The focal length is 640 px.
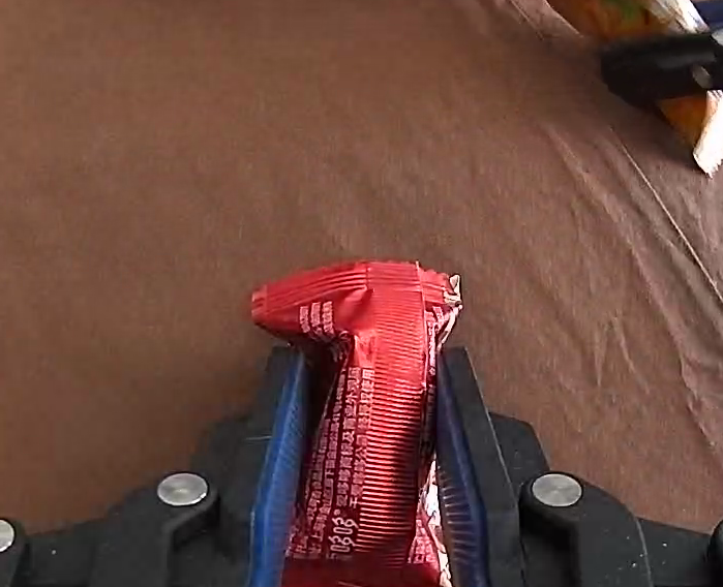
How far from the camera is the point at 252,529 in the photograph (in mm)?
74

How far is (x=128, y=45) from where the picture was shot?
0.131 metres

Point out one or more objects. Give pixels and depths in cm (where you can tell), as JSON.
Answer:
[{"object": "small red snack packet", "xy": [372, 455]}, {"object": "brown cloth", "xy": [26, 165], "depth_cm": 11.5}]

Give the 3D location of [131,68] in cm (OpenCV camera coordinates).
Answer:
(-5.1, -4.8, 12.8)

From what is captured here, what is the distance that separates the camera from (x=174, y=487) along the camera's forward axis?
3.07 inches

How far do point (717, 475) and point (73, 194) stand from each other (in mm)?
135

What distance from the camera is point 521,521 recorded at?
0.250 feet

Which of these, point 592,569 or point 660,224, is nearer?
point 592,569

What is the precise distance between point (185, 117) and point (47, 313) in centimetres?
4.9

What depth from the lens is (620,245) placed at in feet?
0.413

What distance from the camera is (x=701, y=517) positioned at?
103 millimetres

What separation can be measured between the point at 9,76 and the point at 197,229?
0.063m

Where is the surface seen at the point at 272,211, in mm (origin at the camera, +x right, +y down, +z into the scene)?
(-16, -15, 117)

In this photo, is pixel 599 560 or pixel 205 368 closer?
pixel 599 560

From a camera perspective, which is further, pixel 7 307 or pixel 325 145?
pixel 325 145

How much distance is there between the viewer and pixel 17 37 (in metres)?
0.129

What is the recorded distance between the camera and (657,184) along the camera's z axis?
0.136 m

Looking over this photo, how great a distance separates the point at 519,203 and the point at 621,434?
0.165 feet
